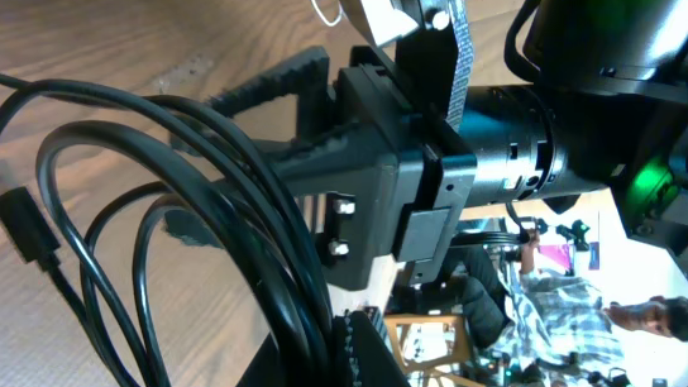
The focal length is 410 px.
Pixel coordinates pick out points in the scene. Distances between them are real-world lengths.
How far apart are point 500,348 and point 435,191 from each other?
2.096m

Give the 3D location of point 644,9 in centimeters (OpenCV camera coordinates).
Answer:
(10.4, -6.4, 14.5)

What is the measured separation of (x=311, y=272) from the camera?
0.085m

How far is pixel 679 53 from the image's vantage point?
15.6 cm

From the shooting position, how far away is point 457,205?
14.4cm

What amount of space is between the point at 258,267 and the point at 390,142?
0.076 m

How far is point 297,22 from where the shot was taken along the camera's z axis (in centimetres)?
56.4

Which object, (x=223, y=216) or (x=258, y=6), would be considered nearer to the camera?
(x=223, y=216)

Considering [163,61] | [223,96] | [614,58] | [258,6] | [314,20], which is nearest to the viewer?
[614,58]

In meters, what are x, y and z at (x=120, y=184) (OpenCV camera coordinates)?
(-0.165, -0.007, 0.295)

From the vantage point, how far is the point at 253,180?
0.296ft

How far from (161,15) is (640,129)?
35.5 centimetres

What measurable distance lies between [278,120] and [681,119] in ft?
1.131

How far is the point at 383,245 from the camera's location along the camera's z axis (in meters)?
0.151

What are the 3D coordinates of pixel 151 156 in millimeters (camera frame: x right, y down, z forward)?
(-38, -7, 78)

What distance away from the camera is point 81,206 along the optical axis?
0.876 feet

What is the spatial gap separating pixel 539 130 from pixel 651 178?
4.9 centimetres

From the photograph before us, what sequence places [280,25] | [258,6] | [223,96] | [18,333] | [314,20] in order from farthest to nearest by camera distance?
1. [314,20]
2. [280,25]
3. [258,6]
4. [18,333]
5. [223,96]

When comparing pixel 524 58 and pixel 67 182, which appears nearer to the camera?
pixel 524 58

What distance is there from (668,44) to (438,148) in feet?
0.311

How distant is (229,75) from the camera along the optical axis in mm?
421

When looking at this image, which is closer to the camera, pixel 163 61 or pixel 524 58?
pixel 524 58

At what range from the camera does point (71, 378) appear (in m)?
0.250
